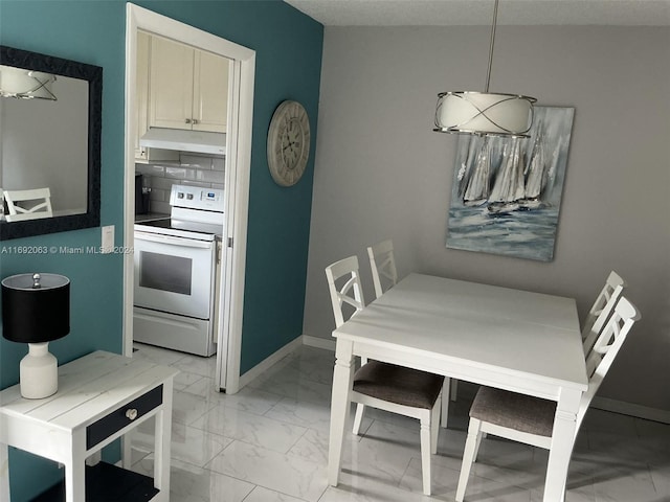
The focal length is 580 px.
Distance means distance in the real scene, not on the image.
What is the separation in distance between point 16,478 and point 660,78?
3.68m

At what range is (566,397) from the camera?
7.03 ft

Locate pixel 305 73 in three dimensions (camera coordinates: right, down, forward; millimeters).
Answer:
(-194, -1155, 3756)

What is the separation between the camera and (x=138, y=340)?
13.4 ft

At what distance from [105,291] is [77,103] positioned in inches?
29.0

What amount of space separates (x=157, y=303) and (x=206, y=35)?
1.98 metres

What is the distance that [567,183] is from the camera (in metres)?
3.53

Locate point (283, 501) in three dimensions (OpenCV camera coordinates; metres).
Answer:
(-0.22, 1.08, 2.49)

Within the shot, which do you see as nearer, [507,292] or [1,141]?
[1,141]

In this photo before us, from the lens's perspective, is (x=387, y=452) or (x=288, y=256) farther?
(x=288, y=256)

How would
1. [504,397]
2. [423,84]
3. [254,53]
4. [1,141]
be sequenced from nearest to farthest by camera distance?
1. [1,141]
2. [504,397]
3. [254,53]
4. [423,84]

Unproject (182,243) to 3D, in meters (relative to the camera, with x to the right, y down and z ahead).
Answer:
(-1.01, -0.05, 3.82)

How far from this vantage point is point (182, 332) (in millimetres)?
3943

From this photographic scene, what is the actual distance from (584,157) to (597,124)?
199 mm

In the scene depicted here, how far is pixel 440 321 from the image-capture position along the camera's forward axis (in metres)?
2.73

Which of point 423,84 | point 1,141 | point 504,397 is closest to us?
point 1,141

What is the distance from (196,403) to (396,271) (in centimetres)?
146

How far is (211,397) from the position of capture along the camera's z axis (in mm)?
3396

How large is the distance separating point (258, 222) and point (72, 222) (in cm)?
146

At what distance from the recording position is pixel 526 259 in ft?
12.1

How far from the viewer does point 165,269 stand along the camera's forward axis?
3.92 meters

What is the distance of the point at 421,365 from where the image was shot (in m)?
2.38

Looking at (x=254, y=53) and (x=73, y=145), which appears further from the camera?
(x=254, y=53)
